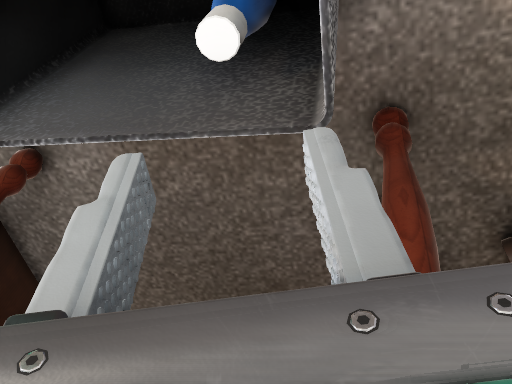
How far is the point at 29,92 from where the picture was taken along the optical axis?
1.374 ft

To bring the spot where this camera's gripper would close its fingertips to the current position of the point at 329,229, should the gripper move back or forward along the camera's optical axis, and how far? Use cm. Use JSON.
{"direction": "back", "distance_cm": 4.9}

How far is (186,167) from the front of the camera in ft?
2.23

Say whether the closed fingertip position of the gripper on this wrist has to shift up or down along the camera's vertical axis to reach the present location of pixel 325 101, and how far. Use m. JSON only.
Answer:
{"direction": "up", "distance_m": 0.045}

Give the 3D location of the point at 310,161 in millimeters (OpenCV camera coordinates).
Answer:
(16, -9, 143)

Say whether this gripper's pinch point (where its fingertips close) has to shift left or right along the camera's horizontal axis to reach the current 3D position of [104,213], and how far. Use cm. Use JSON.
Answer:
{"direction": "left", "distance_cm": 3.1}

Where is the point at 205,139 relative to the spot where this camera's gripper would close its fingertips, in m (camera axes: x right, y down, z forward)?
(-0.058, -0.062, 0.485)

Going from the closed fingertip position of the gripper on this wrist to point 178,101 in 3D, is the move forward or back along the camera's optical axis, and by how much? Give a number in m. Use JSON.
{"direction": "forward", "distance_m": 0.192}

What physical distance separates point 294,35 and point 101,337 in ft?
1.38

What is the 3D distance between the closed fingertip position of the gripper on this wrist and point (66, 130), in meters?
0.22

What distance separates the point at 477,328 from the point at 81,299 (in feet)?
0.25

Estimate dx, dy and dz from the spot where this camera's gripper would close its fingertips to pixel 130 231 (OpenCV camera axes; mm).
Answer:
(-25, 20, -29)

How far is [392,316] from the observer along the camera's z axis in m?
0.07

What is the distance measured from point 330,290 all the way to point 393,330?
0.01 metres

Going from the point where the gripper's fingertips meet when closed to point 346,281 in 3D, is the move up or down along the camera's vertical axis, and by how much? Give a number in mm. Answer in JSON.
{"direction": "down", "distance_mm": 27}

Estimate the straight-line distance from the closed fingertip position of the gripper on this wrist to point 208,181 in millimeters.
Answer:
527

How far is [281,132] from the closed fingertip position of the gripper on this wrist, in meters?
0.14

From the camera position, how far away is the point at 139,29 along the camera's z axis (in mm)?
555

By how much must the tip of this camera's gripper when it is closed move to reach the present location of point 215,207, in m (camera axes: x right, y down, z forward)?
(-0.050, 0.032, 0.549)

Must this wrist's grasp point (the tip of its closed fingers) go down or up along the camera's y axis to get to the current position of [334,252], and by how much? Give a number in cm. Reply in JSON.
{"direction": "down", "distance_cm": 2.2}
